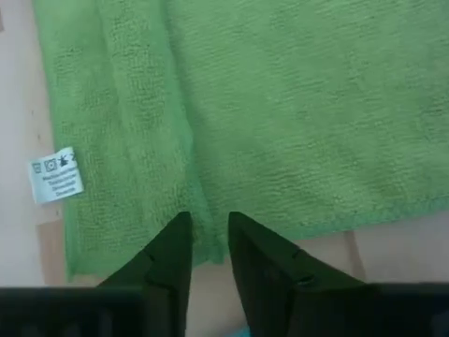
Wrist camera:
Q: With respect to the gripper, is the white tag located on the left or on the right?
A: Left.
Q: Up or down from the gripper's aim in the wrist cam: how far to the green cloth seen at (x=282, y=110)?
A: Up 3.5 cm.
Q: The white tag is how far from the camera?
A: 14.1 cm.
Q: left or right for the green cloth
A: Right.
